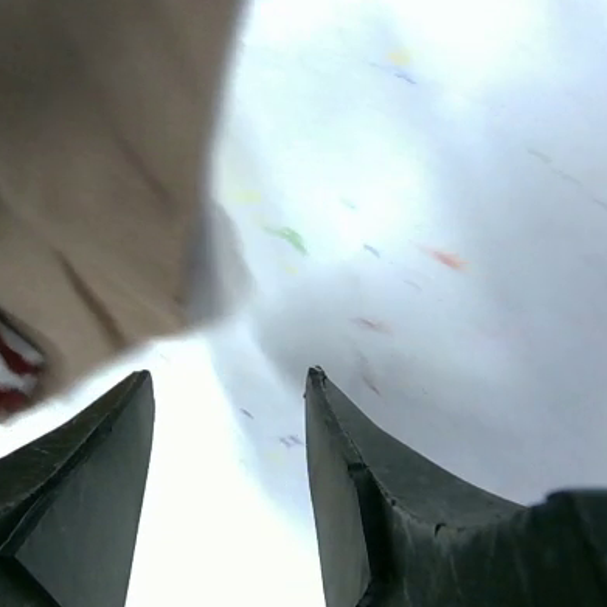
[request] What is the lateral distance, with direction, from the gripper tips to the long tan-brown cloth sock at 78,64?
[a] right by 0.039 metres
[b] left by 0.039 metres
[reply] [b]
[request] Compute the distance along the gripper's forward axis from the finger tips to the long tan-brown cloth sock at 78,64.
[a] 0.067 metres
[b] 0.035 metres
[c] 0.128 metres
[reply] [a]
